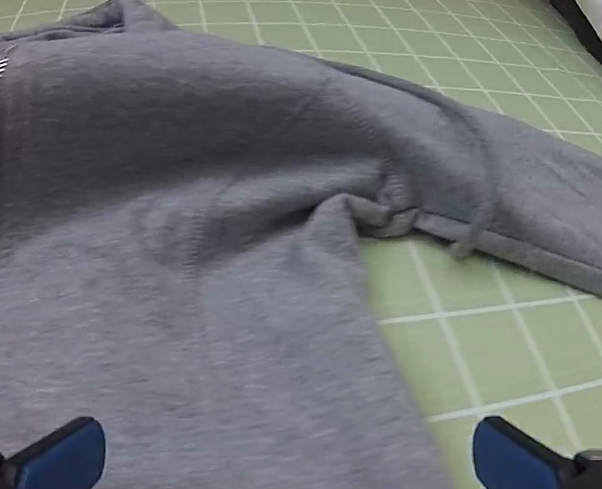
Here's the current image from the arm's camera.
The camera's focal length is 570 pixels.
[INFO] real distance the point at (102, 323) to the point at (565, 213) (centimeters): 23.3
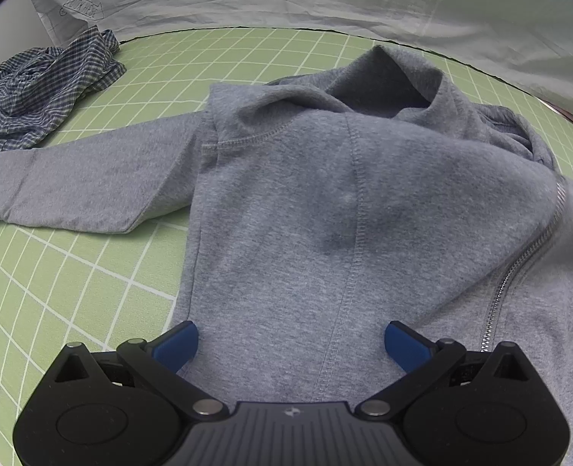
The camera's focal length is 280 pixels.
[INFO] real distance the point at (331, 73) to the point at (383, 271) (centimeters): 15.4
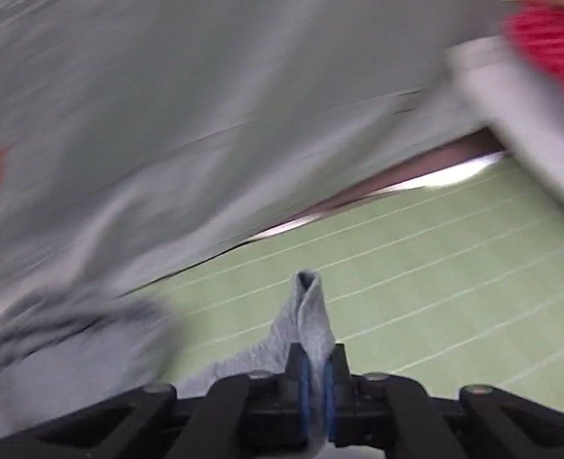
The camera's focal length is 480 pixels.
[INFO] real distance the point at (83, 306) to the point at (21, 107) (centimeters): 19.8
